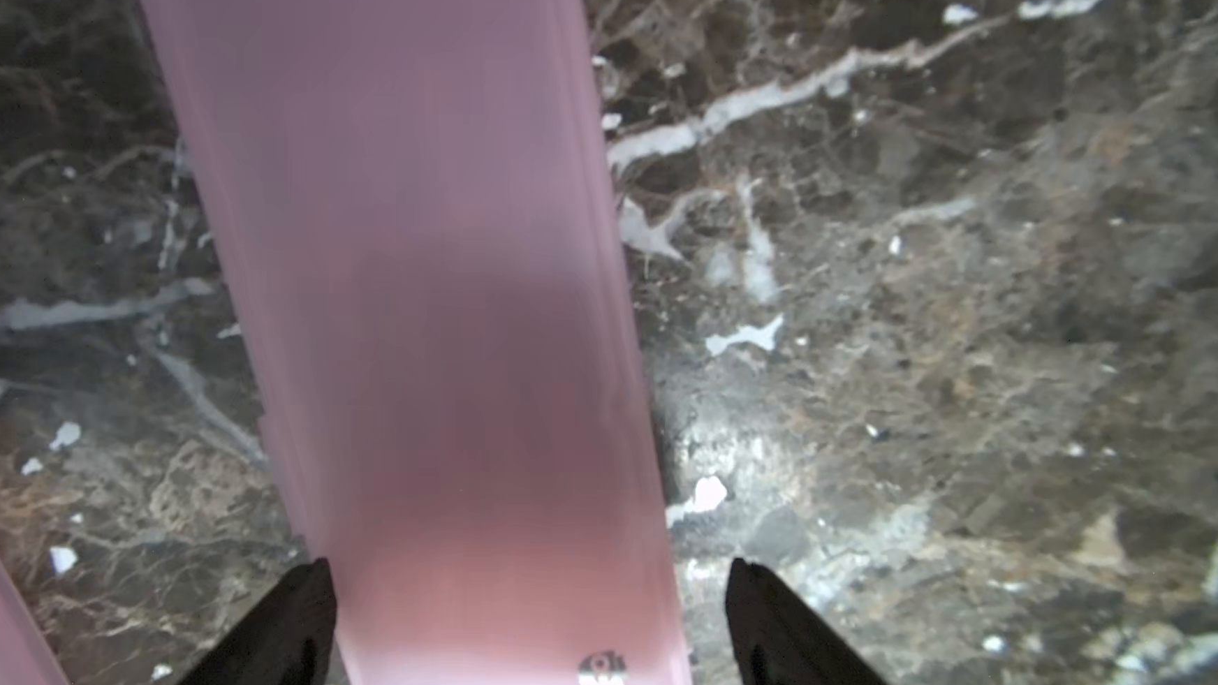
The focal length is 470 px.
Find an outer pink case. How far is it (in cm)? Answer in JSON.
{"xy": [373, 48], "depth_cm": 9.6}
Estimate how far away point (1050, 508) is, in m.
0.117
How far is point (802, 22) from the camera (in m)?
0.098
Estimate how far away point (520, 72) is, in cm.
9.8
